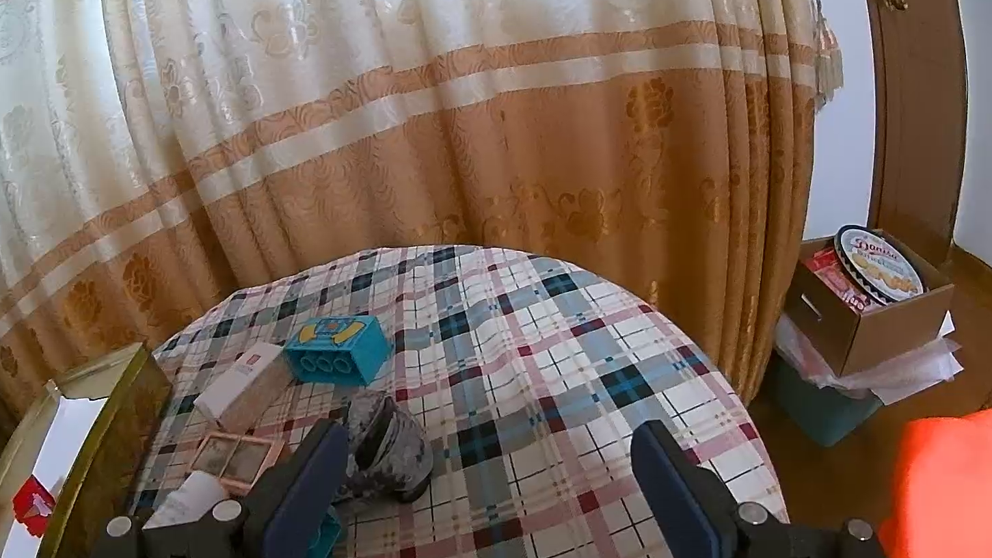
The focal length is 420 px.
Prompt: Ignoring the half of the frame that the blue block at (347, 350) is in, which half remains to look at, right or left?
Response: right

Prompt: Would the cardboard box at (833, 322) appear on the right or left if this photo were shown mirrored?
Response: left

